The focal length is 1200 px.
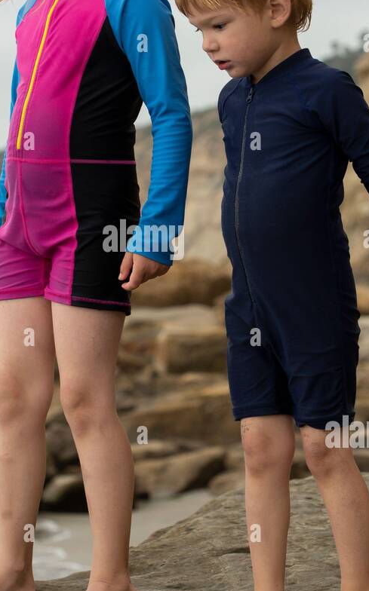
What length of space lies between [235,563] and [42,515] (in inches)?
171

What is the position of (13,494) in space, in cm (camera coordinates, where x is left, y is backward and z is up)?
(44, -307, -51)

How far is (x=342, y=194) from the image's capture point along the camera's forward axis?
2759 millimetres

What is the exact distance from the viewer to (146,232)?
279cm

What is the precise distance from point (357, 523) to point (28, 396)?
891 mm

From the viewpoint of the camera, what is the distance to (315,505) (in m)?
4.12

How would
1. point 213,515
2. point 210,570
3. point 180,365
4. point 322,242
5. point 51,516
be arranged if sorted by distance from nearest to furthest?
point 322,242 → point 210,570 → point 213,515 → point 51,516 → point 180,365

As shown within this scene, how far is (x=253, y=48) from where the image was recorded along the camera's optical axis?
2.73m

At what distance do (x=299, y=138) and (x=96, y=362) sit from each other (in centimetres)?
72

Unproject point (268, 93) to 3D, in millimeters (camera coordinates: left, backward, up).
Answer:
(-192, -2755, 465)

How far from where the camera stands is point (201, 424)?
10.1m

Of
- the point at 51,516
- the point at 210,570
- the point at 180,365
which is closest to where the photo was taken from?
the point at 210,570

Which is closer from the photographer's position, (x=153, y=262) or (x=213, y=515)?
(x=153, y=262)

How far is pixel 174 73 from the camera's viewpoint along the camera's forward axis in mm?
2858

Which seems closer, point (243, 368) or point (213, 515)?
point (243, 368)

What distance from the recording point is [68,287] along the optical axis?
9.48ft

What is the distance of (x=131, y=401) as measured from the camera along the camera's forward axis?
1188 cm

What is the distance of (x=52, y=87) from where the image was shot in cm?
295

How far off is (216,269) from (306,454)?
47.3 feet

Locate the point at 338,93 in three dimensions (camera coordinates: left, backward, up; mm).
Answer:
(-338, -2647, 446)

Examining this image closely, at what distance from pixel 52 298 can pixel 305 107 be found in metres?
0.78

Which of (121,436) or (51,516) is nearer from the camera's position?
(121,436)

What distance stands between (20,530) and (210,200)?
120ft
